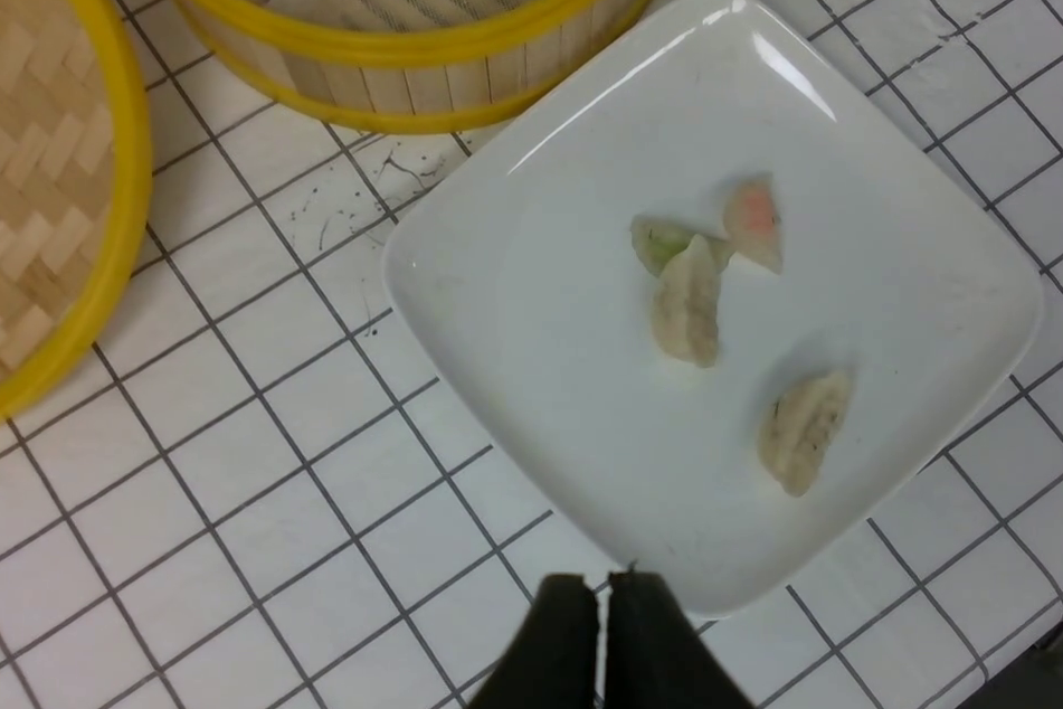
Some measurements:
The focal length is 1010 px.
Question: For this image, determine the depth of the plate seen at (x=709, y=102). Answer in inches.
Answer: It's 19.0 inches away.

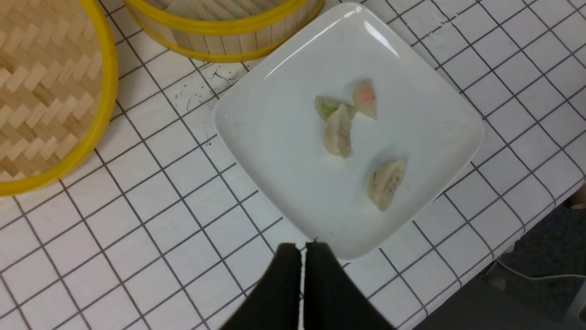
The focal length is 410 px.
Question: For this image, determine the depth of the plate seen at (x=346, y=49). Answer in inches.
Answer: It's 18.9 inches away.

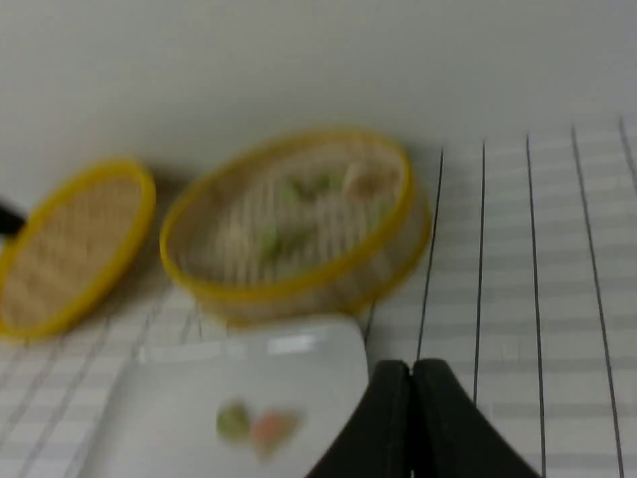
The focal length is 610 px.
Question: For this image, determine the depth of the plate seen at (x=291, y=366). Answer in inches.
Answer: It's 19.5 inches away.

